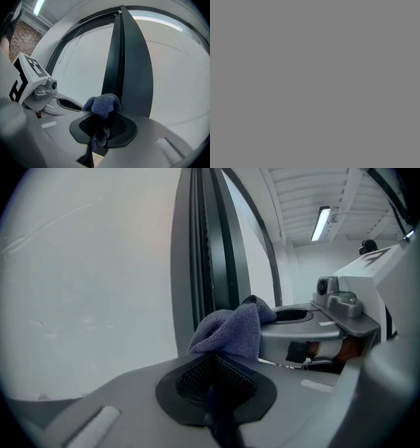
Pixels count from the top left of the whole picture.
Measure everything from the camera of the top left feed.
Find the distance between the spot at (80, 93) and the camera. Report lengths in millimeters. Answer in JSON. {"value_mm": 257}
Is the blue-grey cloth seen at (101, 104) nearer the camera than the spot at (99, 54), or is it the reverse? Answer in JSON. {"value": "blue-grey cloth seen at (101, 104)"}
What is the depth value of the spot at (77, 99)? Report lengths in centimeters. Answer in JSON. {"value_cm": 25.6}
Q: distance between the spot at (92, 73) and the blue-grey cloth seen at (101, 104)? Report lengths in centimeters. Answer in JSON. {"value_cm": 20.7}
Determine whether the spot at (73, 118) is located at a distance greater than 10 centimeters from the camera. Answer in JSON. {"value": false}
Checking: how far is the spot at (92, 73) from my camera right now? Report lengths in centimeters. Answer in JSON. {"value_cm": 25.6}
